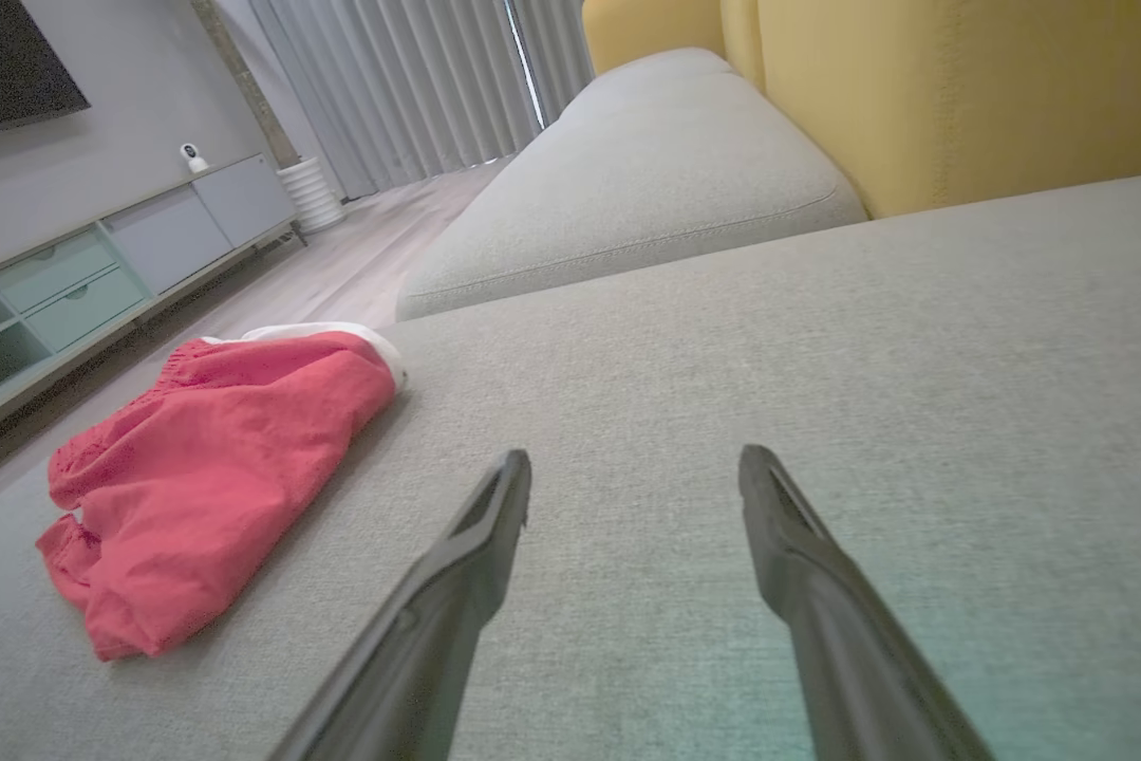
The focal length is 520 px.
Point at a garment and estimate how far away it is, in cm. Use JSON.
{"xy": [191, 477], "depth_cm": 22.0}
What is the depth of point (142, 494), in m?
0.217
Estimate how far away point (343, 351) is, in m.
0.256
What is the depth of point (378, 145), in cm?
344.2
